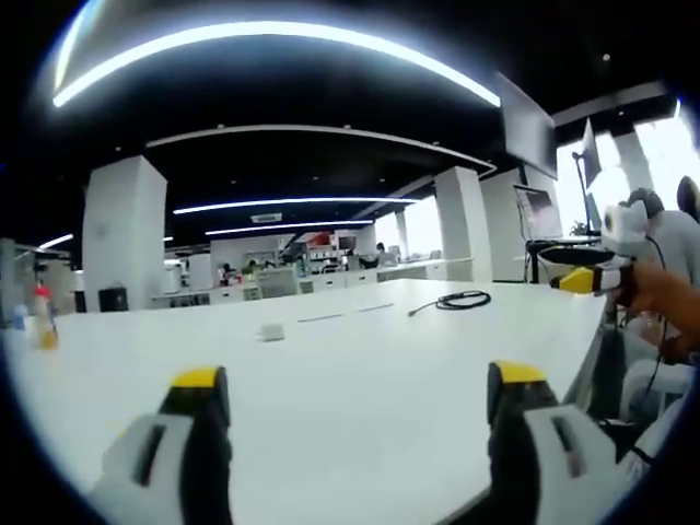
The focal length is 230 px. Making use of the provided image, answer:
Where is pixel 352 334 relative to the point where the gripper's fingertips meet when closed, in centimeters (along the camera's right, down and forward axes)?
(-0.2, 10.1, 34.1)

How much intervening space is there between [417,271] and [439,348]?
10.117 ft

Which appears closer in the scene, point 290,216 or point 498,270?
point 498,270

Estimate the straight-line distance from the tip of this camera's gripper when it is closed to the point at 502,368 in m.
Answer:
0.082

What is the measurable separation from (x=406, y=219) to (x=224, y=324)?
5.829 meters

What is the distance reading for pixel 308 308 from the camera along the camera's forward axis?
2.590 feet

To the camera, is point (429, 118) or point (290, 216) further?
point (290, 216)

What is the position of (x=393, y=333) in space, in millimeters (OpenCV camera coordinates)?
(77, 143, 444)

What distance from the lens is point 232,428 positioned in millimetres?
159

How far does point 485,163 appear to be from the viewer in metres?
4.070

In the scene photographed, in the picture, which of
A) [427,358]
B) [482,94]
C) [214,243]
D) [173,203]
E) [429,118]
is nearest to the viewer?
[427,358]

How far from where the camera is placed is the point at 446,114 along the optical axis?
8.730 ft

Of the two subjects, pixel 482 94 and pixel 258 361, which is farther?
pixel 482 94

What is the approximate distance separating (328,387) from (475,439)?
182 mm

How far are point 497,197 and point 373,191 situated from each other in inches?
121.47

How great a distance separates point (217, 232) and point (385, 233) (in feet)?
14.494

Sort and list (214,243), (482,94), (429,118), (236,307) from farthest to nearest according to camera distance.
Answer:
1. (214,243)
2. (429,118)
3. (482,94)
4. (236,307)

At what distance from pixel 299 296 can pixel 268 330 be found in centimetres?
70.4

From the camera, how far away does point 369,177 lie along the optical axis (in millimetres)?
4812

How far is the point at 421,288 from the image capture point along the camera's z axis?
0.995m

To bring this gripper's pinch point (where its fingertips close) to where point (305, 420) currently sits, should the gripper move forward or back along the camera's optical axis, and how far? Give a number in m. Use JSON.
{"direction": "forward", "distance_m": 0.060}

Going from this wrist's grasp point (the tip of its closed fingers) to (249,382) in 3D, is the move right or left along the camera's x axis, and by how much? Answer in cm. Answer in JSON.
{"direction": "left", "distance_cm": 14.3}

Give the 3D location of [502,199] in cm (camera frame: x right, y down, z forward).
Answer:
(340.5, -143.2, 437.9)

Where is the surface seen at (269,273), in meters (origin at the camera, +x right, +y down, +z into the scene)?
(-0.848, 0.121, 2.188)

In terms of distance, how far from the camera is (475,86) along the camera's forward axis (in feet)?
5.494

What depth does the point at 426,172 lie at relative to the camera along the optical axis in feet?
15.501

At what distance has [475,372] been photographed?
0.231 m
